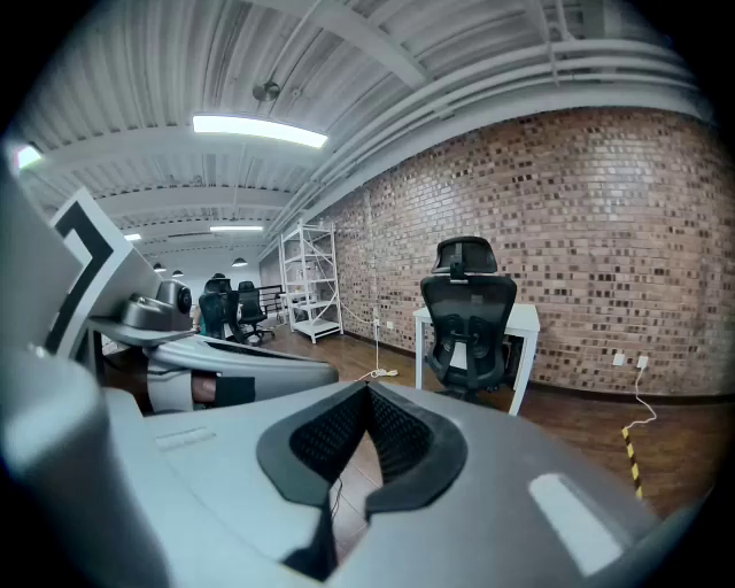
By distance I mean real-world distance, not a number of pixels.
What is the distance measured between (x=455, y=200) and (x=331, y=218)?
2.168 m

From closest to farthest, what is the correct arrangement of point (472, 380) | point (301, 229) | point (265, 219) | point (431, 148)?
point (472, 380) → point (431, 148) → point (301, 229) → point (265, 219)

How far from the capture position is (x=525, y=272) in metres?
1.081

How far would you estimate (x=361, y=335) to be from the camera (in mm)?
2724

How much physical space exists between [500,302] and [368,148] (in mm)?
2035

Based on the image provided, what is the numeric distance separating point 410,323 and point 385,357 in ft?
1.797

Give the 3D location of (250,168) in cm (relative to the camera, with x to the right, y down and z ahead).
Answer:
(-192.8, -207.0, 209.4)

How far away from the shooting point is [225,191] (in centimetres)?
239.5

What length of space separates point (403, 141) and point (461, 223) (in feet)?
4.041

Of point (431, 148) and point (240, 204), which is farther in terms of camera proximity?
point (240, 204)

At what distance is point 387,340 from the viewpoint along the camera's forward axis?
90.80 inches

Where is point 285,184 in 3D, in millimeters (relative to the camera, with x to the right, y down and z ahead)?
(-1655, -2184, 2843)

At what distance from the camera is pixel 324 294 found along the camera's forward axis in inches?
132.25

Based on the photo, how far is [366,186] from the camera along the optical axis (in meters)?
2.160

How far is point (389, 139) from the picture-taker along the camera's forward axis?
1.484 m

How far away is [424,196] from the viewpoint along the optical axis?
1.615 metres

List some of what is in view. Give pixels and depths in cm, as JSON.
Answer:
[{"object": "office chair", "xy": [469, 317], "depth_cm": 87.7}]

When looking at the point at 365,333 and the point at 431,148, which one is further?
the point at 365,333
